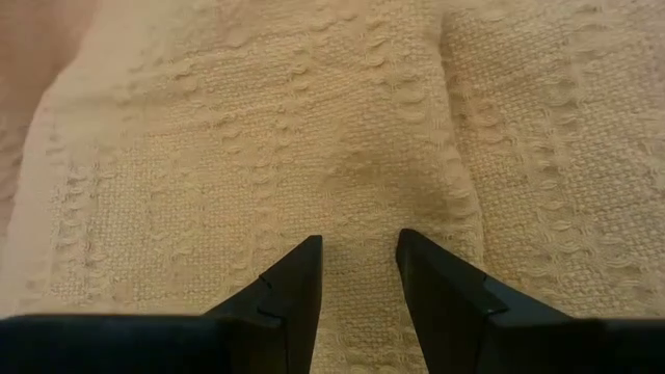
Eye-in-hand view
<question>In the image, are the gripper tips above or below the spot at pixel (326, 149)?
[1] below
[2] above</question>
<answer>[1]</answer>
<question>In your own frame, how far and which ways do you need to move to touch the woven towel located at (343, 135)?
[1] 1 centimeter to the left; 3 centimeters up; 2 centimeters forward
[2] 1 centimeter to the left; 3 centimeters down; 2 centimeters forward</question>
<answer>[1]</answer>
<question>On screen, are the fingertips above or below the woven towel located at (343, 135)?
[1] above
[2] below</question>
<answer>[2]</answer>
